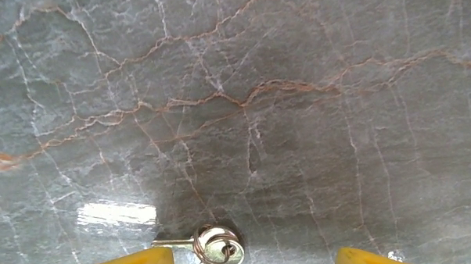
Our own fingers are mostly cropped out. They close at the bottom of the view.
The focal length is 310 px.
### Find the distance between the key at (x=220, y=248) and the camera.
The picture puts the key at (x=220, y=248) at a depth of 10.9 centimetres.

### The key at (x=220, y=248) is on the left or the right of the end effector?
Measured against the claw, the key at (x=220, y=248) lies left.

